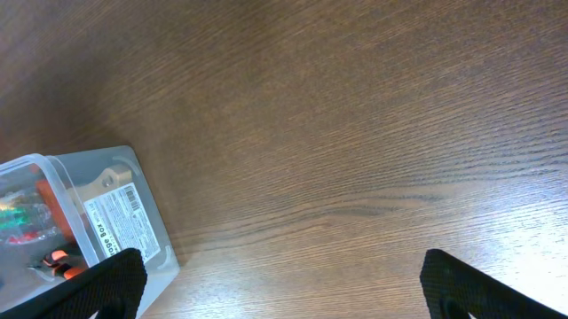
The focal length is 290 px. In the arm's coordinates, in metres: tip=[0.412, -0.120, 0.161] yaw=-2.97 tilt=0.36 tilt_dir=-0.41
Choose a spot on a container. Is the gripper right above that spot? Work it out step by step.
Container: pixel (77, 203)
Where the gripper would land: (340, 156)
Error right in the picture ≈ -0.209 m
Error up in the picture ≈ -0.039 m
Picture right, in the arm's axes = (cos(yaw), sin(yaw)) = (cos(-2.97), sin(-2.97)) = (-0.985, -0.171)
Picture up, in the arm's axes = (-sin(yaw), cos(yaw)) = (0.171, -0.985)
Move = error right × picture right + error up × picture up = -0.209 × (-0.985, -0.171) + (-0.039) × (0.171, -0.985) = (0.199, 0.074) m
Target = tip + move = (0.412, -0.120) + (0.199, 0.074) = (0.611, -0.046) m
Length of the move = √(0.199² + 0.074²) = 0.212 m
Lined up (within 0.02 m)? 0.212 ≥ 0.02, so no
